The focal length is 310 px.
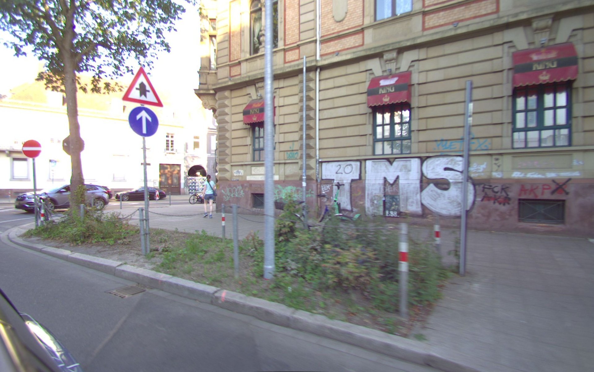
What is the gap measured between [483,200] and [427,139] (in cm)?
209

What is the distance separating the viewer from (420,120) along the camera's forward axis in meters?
8.65

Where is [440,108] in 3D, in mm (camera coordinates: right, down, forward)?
(4040, -2036, 8416)

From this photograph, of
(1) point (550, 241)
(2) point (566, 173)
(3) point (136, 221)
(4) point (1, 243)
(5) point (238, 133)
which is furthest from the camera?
(5) point (238, 133)

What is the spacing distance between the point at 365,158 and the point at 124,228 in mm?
7031

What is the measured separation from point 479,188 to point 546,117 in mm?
2125

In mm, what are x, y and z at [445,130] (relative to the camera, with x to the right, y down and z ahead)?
(4144, -1415, 8341)

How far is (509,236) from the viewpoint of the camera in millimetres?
6941

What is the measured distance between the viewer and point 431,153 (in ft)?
27.8

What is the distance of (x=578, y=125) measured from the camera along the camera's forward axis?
696 centimetres

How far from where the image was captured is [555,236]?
23.2 feet

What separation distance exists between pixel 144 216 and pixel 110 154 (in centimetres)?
2448

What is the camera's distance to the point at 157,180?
118 feet

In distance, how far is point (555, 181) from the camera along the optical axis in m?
7.07

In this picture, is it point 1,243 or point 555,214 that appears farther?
point 1,243

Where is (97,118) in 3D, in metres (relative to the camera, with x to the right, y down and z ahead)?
(-20.45, -6.73, 32.42)

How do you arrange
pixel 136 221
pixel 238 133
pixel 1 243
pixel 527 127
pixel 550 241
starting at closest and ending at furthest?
pixel 550 241
pixel 527 127
pixel 1 243
pixel 136 221
pixel 238 133

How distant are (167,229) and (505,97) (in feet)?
31.8

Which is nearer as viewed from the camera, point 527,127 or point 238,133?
point 527,127

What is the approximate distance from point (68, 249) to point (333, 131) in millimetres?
7748

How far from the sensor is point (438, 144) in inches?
332

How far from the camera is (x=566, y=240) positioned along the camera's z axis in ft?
21.6

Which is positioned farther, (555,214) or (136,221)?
(136,221)
